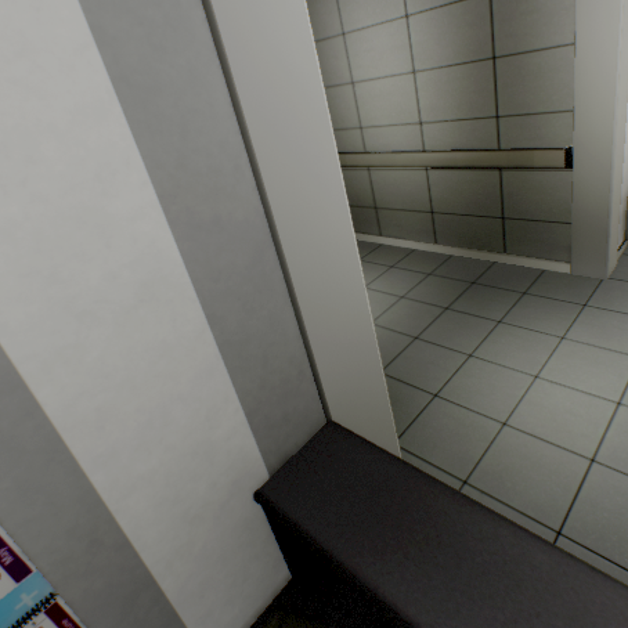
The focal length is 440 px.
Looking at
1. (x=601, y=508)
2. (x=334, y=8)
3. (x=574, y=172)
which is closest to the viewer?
(x=601, y=508)

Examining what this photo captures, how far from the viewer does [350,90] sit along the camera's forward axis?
468 cm

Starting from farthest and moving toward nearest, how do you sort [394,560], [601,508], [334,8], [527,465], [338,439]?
[334,8], [527,465], [601,508], [338,439], [394,560]

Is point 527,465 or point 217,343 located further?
point 527,465

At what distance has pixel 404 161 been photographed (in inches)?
182

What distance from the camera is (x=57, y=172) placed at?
0.85 meters

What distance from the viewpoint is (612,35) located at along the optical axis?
2832mm

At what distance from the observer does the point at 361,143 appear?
16.3 feet

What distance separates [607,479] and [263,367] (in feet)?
6.93

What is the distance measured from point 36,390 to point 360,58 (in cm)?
459

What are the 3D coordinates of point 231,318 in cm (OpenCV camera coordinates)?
(-22, 1, 121)

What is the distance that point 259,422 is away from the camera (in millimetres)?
1373

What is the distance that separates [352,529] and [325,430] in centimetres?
35

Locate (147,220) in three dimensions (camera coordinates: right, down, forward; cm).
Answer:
(-37, -21, 99)

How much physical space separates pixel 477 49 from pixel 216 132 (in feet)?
11.5

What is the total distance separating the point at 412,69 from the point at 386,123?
648 mm

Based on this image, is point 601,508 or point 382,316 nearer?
point 601,508

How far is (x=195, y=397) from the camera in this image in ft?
3.93

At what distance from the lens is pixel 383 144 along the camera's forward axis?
4.76m

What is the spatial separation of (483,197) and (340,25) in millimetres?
2330

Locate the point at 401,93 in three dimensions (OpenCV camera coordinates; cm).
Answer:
(90, -225, 426)

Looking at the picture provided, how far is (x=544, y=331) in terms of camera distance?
344cm

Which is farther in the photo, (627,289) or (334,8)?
(334,8)
